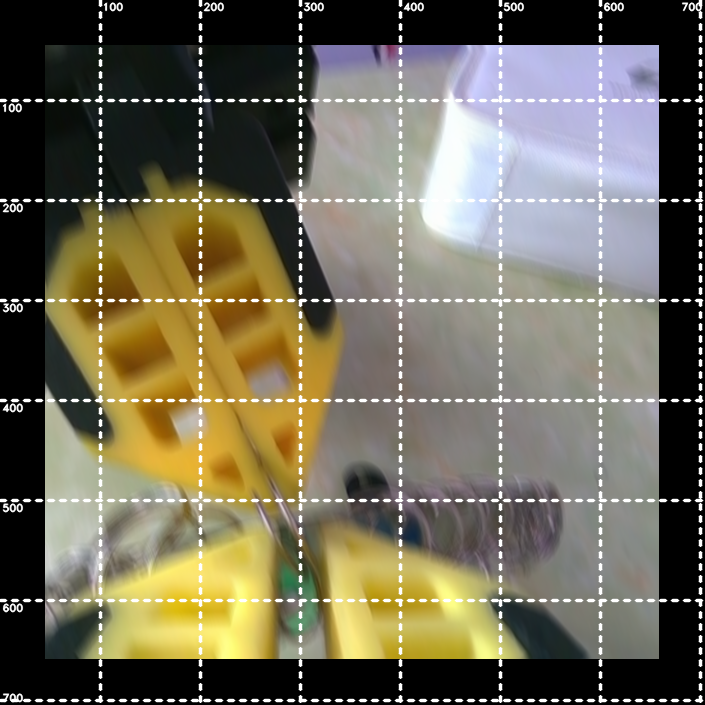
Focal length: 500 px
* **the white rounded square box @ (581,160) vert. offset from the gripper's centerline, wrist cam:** Up: 5.3 centimeters
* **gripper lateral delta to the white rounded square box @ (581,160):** Right: 17.3 centimeters
